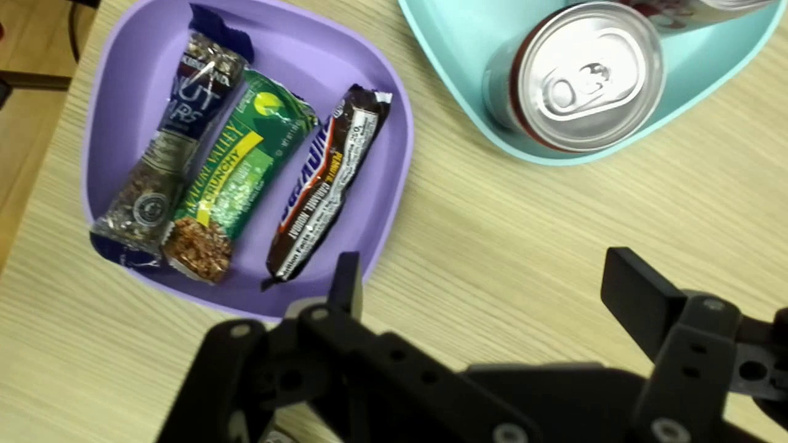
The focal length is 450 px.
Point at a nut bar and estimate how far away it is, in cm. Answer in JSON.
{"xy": [165, 147], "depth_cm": 25.8}
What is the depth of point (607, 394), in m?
0.09
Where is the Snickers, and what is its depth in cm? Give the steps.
Position in the image: (327, 185)
Edges: (276, 280), (370, 90)
Size in the image = √((370 - 276)² + (280 - 90)²) = 212 px
Real size ≈ 12.6 cm
Depth = focal length × real size / size in the image = 450 × 12.6 / 212 = 26.7 cm
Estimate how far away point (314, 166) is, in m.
0.26
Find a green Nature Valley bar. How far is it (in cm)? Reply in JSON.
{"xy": [237, 175], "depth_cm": 26.2}
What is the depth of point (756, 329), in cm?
11.6
